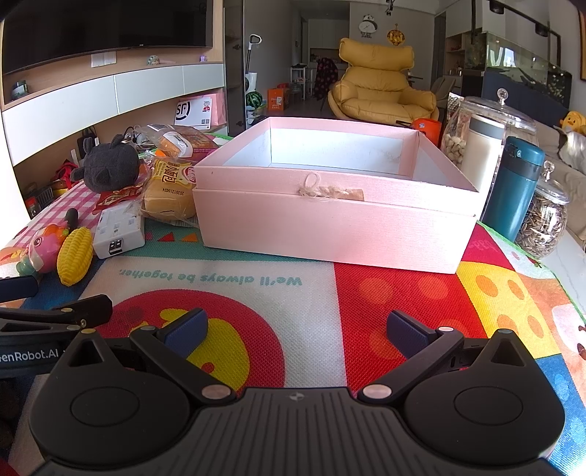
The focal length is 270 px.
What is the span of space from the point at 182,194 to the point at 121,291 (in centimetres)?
9.6

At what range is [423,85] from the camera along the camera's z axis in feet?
12.68

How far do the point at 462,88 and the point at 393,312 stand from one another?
2.54m

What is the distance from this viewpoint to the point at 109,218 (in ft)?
0.71

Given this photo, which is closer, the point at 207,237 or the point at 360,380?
the point at 360,380

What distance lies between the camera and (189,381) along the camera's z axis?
0.06 m

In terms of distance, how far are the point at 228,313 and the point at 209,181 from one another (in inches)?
3.52

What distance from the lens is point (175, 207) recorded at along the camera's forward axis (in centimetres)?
21.4

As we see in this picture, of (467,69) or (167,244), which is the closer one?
(167,244)

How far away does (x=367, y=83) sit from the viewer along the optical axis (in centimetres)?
183.6

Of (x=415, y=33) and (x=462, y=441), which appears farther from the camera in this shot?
(x=415, y=33)

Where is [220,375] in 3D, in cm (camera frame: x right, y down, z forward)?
(-3.9, 6.5, 12.5)

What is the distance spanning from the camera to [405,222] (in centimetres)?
16.8

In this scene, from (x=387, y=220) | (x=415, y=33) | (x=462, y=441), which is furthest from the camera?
(x=415, y=33)

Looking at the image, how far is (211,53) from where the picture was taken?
1627 millimetres

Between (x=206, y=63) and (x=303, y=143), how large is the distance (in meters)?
1.73

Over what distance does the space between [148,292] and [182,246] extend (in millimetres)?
54

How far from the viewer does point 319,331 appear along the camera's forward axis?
14.9 centimetres

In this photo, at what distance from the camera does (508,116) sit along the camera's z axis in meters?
0.42

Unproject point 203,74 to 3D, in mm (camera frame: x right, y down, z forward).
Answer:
(-636, -1170, 1495)

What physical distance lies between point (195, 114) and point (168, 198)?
189.3 centimetres

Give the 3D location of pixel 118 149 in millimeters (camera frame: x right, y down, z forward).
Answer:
(-227, -124, 275)

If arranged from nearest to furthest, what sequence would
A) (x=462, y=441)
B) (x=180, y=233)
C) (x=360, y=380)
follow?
(x=462, y=441) < (x=360, y=380) < (x=180, y=233)
